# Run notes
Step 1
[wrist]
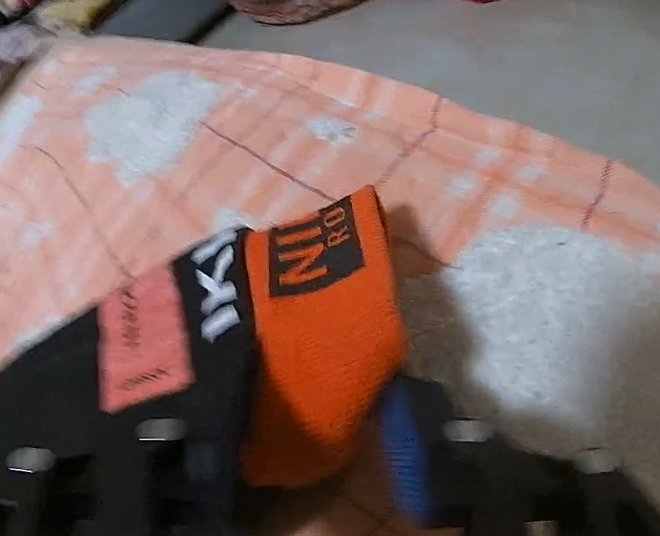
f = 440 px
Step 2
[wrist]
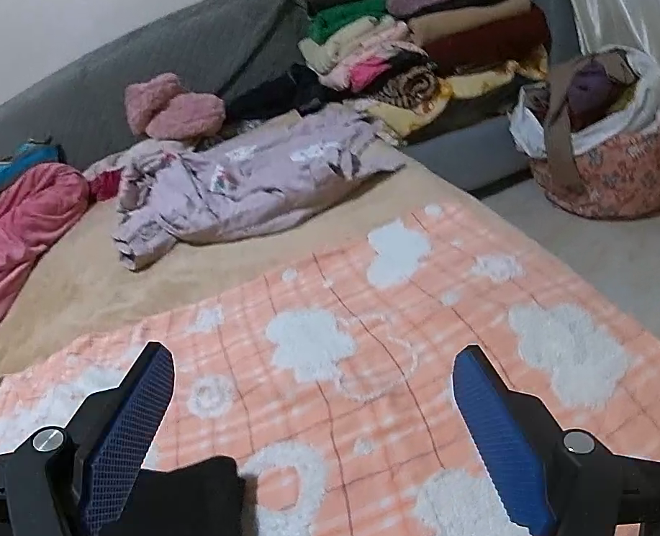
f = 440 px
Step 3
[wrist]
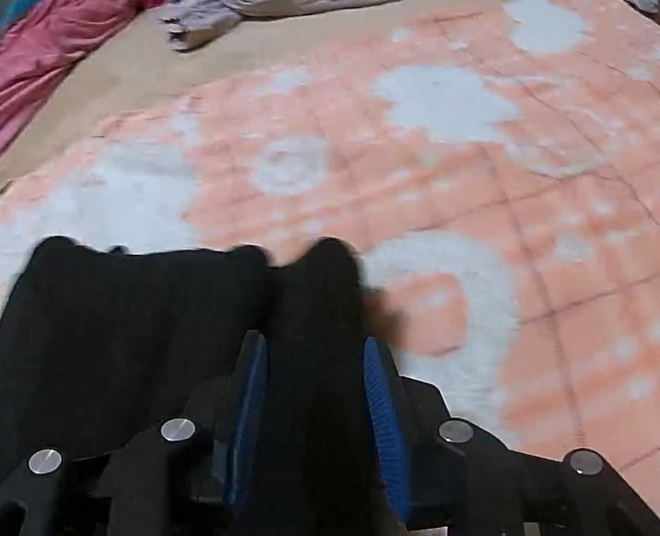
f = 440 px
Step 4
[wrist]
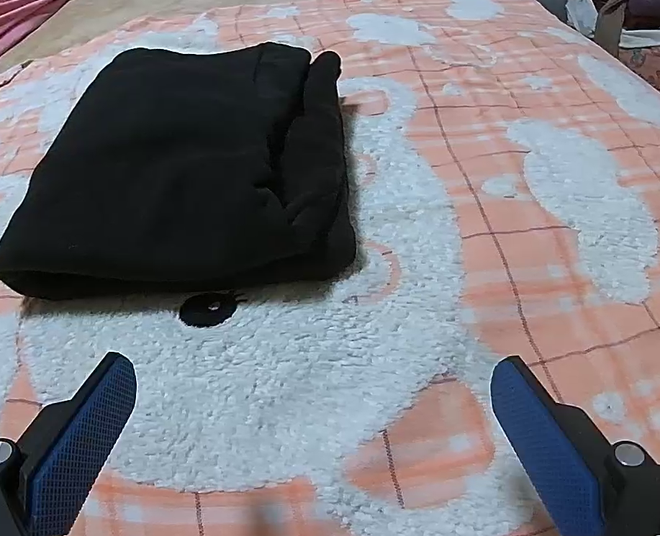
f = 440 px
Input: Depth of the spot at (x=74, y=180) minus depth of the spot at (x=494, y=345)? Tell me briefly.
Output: The gap is 2.9 cm.
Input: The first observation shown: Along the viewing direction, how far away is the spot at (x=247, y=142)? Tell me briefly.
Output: About 19.3 cm from the camera.
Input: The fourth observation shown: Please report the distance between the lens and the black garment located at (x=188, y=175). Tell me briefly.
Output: Roughly 20.6 cm.
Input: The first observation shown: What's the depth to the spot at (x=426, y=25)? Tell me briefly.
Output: About 97.0 cm from the camera.
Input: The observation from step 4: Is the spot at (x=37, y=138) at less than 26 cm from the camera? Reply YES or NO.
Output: NO
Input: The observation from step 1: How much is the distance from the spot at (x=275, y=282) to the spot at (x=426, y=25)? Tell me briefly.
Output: Close to 106.7 cm.
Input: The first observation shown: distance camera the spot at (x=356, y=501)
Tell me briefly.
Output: It's roughly 11.0 cm from the lens.
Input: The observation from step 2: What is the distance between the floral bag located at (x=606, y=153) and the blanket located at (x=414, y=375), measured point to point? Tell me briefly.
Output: ~105.7 cm
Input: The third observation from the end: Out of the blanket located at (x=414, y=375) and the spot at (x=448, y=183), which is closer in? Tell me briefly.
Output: Closer: the blanket located at (x=414, y=375)
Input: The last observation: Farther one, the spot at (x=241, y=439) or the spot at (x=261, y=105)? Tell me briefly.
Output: The spot at (x=261, y=105) is farther.
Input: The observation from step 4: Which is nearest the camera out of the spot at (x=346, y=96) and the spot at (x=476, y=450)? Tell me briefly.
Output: Closer: the spot at (x=476, y=450)
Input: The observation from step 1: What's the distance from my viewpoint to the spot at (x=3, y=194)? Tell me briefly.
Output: Looks like 29.5 cm.
